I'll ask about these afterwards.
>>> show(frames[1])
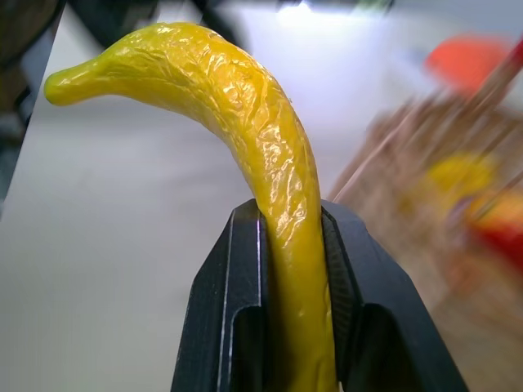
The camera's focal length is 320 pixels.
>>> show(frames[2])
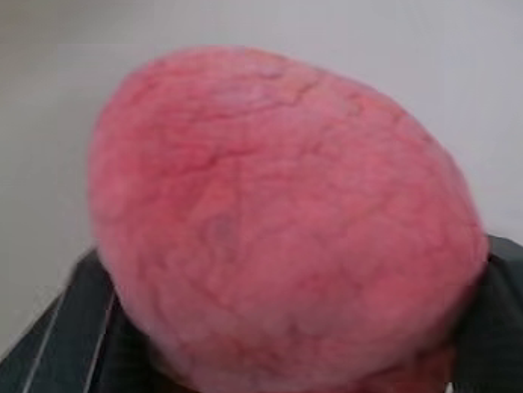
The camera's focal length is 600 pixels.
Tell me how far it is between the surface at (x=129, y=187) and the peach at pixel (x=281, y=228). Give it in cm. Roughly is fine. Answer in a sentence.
A straight line from the surface at (x=129, y=187) to the peach at pixel (x=281, y=228) would be 2 cm long.
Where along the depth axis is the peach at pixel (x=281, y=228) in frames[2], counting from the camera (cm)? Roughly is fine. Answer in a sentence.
Seen from the camera, the peach at pixel (x=281, y=228) in frames[2] lies at a depth of 6 cm.
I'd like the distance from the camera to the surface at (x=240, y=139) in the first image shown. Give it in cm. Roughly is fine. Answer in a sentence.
By my estimate, the surface at (x=240, y=139) in the first image shown is 9 cm from the camera.
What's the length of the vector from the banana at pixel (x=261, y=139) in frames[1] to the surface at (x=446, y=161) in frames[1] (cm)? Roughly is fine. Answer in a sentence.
The distance of the banana at pixel (x=261, y=139) in frames[1] from the surface at (x=446, y=161) in frames[1] is about 20 cm.
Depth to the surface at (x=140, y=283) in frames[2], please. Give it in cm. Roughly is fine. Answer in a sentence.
The camera sees the surface at (x=140, y=283) in frames[2] at a depth of 6 cm.
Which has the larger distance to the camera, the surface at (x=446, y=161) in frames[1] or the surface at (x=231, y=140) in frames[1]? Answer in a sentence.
As for the surface at (x=446, y=161) in frames[1] and the surface at (x=231, y=140) in frames[1], the farther away is the surface at (x=446, y=161) in frames[1].
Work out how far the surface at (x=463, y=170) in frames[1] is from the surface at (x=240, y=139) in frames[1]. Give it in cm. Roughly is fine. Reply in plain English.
Straight-line distance, the surface at (x=463, y=170) in frames[1] to the surface at (x=240, y=139) in frames[1]: 21 cm.
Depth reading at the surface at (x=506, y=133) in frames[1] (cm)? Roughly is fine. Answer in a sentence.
From the lens, the surface at (x=506, y=133) in frames[1] is about 22 cm away.
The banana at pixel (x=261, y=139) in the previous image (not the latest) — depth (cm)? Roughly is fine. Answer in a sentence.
The banana at pixel (x=261, y=139) in the previous image (not the latest) is at a depth of 9 cm.
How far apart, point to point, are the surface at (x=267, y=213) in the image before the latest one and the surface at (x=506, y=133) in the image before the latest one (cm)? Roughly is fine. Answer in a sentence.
The vector from the surface at (x=267, y=213) in the image before the latest one to the surface at (x=506, y=133) in the image before the latest one has a length of 23 cm.
